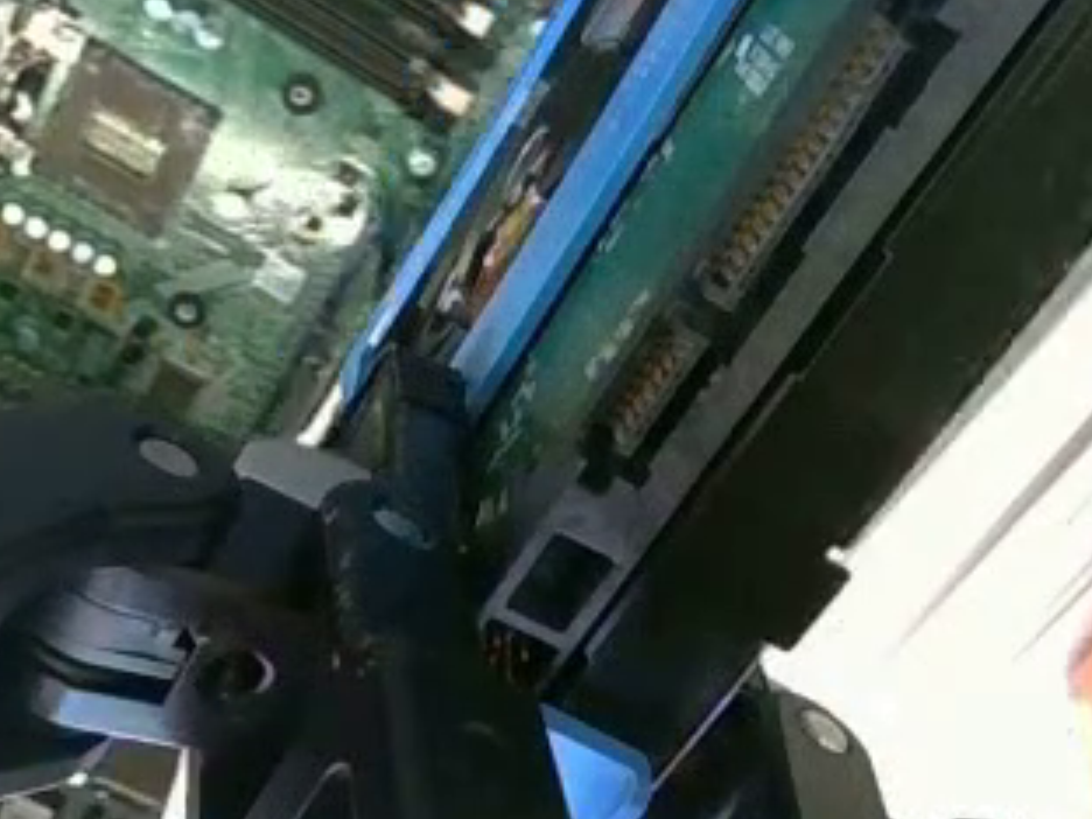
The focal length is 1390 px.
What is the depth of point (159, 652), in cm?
11.4
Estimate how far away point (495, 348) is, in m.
0.157
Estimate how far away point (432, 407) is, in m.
0.156
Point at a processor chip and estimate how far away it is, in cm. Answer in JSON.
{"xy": [127, 134], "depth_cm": 39.6}
